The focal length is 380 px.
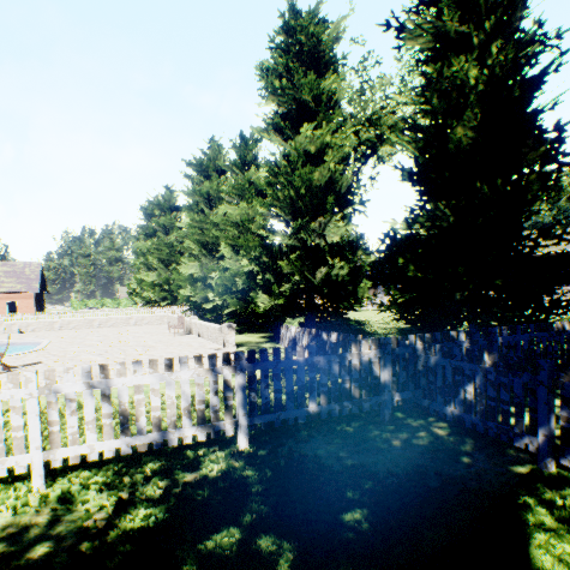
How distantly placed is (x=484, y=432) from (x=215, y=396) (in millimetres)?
4011

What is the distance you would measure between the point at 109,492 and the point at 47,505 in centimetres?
66

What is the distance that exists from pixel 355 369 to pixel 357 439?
1.16m

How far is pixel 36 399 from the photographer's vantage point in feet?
14.0

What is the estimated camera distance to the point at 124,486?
4307 millimetres

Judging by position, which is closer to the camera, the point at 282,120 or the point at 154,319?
the point at 282,120

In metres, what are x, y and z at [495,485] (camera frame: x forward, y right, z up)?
(4.45, 2.41, -2.33)

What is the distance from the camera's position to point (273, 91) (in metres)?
15.4

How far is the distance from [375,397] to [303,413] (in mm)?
1404

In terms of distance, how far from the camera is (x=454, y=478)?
4611 mm

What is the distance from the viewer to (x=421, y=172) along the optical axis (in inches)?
409

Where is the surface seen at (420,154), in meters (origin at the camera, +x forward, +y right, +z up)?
(10.88, 3.54, 3.40)

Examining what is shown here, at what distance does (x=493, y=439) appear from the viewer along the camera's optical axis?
5.81m

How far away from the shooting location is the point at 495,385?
560cm

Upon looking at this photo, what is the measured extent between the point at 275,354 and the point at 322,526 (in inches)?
104

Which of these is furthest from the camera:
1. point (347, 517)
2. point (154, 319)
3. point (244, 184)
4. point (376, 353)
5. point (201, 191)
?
point (154, 319)

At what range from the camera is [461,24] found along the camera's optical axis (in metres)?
10.3

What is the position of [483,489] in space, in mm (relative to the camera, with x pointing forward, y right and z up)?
(4361, 2236, -2331)

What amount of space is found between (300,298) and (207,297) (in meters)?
9.74

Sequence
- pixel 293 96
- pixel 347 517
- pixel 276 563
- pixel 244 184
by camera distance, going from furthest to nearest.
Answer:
pixel 244 184 → pixel 293 96 → pixel 347 517 → pixel 276 563

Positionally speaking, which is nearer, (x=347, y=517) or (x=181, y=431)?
(x=347, y=517)

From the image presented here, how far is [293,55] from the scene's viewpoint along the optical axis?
1590cm

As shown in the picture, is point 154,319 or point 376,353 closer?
point 376,353
